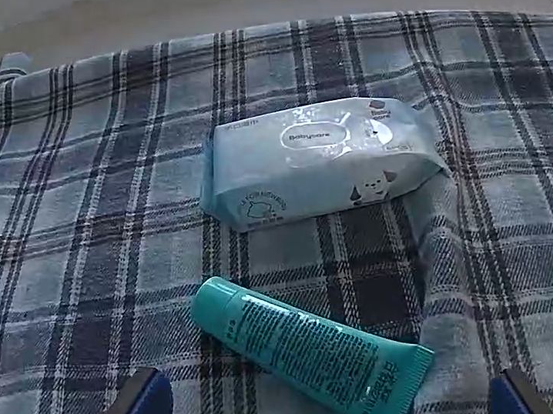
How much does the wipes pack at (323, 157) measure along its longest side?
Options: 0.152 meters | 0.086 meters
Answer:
0.086 meters
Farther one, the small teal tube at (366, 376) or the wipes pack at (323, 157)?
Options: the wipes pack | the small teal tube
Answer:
the wipes pack
